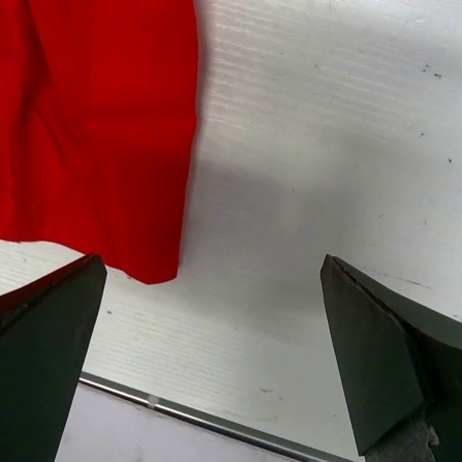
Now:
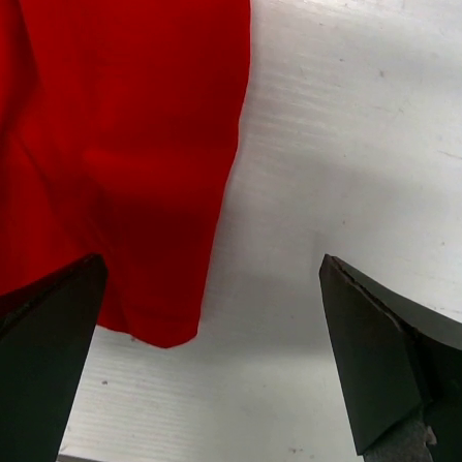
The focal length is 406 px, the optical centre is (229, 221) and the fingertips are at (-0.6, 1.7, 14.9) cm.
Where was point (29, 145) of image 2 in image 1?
[45, 115]
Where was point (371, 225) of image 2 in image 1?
[317, 195]
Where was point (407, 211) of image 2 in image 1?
[347, 185]
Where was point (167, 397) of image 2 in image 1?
[158, 330]
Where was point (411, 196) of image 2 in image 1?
[349, 173]
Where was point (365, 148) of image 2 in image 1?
[306, 128]
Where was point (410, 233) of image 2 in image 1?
[351, 204]
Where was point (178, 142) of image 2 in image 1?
[152, 115]
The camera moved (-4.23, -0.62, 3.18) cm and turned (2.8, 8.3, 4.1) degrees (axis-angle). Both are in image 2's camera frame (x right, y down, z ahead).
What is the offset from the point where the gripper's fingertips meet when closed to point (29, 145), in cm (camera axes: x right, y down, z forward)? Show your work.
In image 1: (45, 115)
Lens distortion: small
With the camera's turn undone = (45, 115) rotated by (-2.8, -8.3, -4.1) degrees = (-36, 145)
Disparity in x = -36 − 29 = -65 px
Pixels from centre = -36 − 229 = -265 px
Depth = (focal length × move right − pixels from centre × move ahead) ÷ disparity = (406 × (-4.23) − (-265) × 3.18) ÷ (-65) = (-1717.38 − (-842.7)) ÷ (-65) = -874.68 ÷ (-65) = 13.5 cm
Right of the camera = (x − centre x) × depth ÷ focal length = (29 − 229) × 13.5 ÷ 406 = -6.7 cm
Down from the camera = (y − centre y) × depth ÷ focal length = (145 − 221) × 13.5 ÷ 406 = -2.5 cm
From the fingertips = (right, down, depth) − fingertips = (-6.7, -2.5, 13.5) − (-0.6, 1.7, 14.9) = (-6.1, -4.2, -1.4) cm
Between the fingers? no
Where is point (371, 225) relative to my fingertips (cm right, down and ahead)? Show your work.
In image 1: (317, 195)
Lens distortion: small
With the camera's turn undone = (317, 195) rotated by (-2.8, -8.3, -4.1) degrees = (255, 211)
Disparity in x = 255 − 371 = -116 px
Pixels from centre = 255 − 229 = 26 px
Depth = (focal length × move right − pixels from centre × move ahead) ÷ disparity = (406 × (-4.23) − 26 × 3.18) ÷ (-116) = (-1717.38 − 82.68) ÷ (-116) = -1800.06 ÷ (-116) = 15.5 cm
Right of the camera = (x − centre x) × depth ÷ focal length = (371 − 229) × 15.5 ÷ 406 = 5.4 cm
Down from the camera = (y − centre y) × depth ÷ focal length = (225 − 221) × 15.5 ÷ 406 = 0.2 cm
From the fingertips = (right, down, depth) − fingertips = (5.4, 0.2, 15.5) − (-0.6, 1.7, 14.9) = (6.0, -1.5, 0.6) cm
Between the fingers? no
